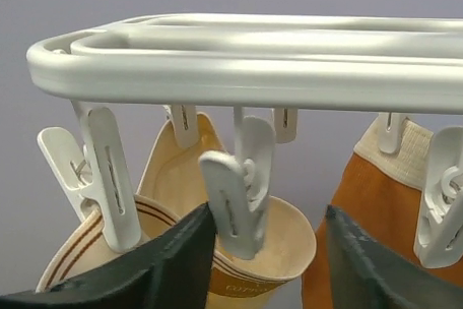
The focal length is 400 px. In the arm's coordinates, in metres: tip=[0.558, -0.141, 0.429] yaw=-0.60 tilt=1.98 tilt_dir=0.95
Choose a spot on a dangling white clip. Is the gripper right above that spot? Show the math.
Dangling white clip: at (237, 179)
Spot straight below the gripper: (270, 213)
Offset right in the image ≈ -0.007 m
Offset up in the image ≈ -0.022 m (measured in the arm's xy plane; from this camera angle, the point appears above the landing spot)
Image right, in the arm's axes = (cos(yaw), sin(yaw)) = (cos(-0.60), sin(-0.60)) = (0.825, -0.565)
Image up, in the arm's axes = (-sin(yaw), cos(yaw)) = (0.565, 0.825)
Move = offset right * image right + offset up * image up = -0.007 * (0.825, -0.565) + (-0.022) * (0.565, 0.825) = (-0.018, -0.014) m
Target = tip + move = (0.558, -0.141) + (-0.018, -0.014) = (0.540, -0.155) m
Length of the move = sqrt((-0.018)^2 + (-0.014)^2) = 0.023 m
Lined up (within 0.02 m)? 0.023 >= 0.02, so no
